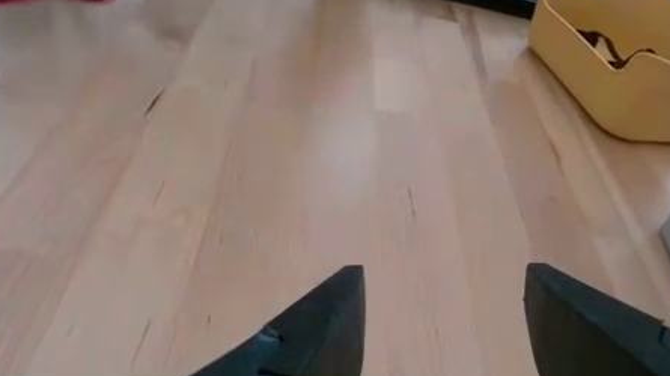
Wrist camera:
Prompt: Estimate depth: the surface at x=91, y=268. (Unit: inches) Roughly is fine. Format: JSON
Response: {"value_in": 9}

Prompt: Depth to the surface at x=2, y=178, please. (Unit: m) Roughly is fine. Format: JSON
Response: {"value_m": 0.26}

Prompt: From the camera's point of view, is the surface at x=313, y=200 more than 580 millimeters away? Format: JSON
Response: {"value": false}

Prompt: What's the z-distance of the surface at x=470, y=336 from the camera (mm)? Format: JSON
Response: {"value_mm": 234}

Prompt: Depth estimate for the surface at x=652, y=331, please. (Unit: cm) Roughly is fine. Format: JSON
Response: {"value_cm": 7}

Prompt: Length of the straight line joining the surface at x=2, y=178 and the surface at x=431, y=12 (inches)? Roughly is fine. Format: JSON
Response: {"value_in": 16}

